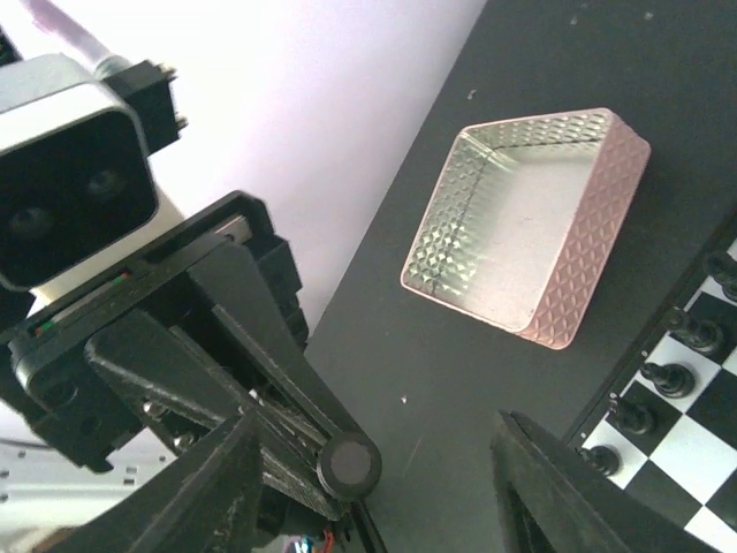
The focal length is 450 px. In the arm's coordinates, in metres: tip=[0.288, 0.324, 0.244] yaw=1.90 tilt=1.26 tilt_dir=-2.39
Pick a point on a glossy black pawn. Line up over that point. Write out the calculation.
Glossy black pawn: at (720, 265)
Spot straight below the gripper: right of the picture
Offset right in the picture ~ 0.038 m (measured in the arm's xy plane; from this camera angle, the point appears left of the landing spot)
Offset up in the picture ~ 0.103 m
Picture right, in the arm's axes = (cos(yaw), sin(yaw)) = (cos(1.90), sin(1.90)) = (-0.323, 0.946)
Picture up, in the arm's axes = (-sin(yaw), cos(yaw)) = (-0.946, -0.323)
Move = offset right * picture right + offset up * picture up = 0.038 * (-0.323, 0.946) + 0.103 * (-0.946, -0.323) = (-0.110, 0.003) m
Goal = tip + move = (0.288, 0.324) + (-0.110, 0.003) = (0.178, 0.327) m
Length of the move = sqrt((-0.110)**2 + 0.003**2) = 0.110 m
Lined up before the move (within 0.02 m)? 0.110 >= 0.02, so no
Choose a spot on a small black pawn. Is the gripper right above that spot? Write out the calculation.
Small black pawn: at (674, 380)
Spot straight below the gripper: right of the picture
Offset right in the picture ~ -0.009 m
Offset up in the picture ~ 0.066 m
Picture right, in the arm's axes = (cos(yaw), sin(yaw)) = (cos(1.90), sin(1.90)) = (-0.323, 0.946)
Picture up, in the arm's axes = (-sin(yaw), cos(yaw)) = (-0.946, -0.323)
Move = offset right * picture right + offset up * picture up = -0.009 * (-0.323, 0.946) + 0.066 * (-0.946, -0.323) = (-0.060, -0.030) m
Goal = tip + move = (0.288, 0.324) + (-0.060, -0.030) = (0.228, 0.294) m
Length of the move = sqrt((-0.060)**2 + (-0.030)**2) = 0.067 m
Lined up (within 0.02 m)? 0.067 >= 0.02, so no
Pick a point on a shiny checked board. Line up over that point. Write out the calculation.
Shiny checked board: at (661, 440)
Spot straight below the gripper: right of the picture
Offset right in the picture ~ -0.030 m
Offset up in the picture ~ 0.040 m
Picture right, in the arm's axes = (cos(yaw), sin(yaw)) = (cos(1.90), sin(1.90)) = (-0.323, 0.946)
Picture up, in the arm's axes = (-sin(yaw), cos(yaw)) = (-0.946, -0.323)
Move = offset right * picture right + offset up * picture up = -0.030 * (-0.323, 0.946) + 0.040 * (-0.946, -0.323) = (-0.028, -0.041) m
Goal = tip + move = (0.288, 0.324) + (-0.028, -0.041) = (0.260, 0.283) m
Length of the move = sqrt((-0.028)**2 + (-0.041)**2) = 0.050 m
Lined up before the move (within 0.02 m)? 0.050 >= 0.02, so no
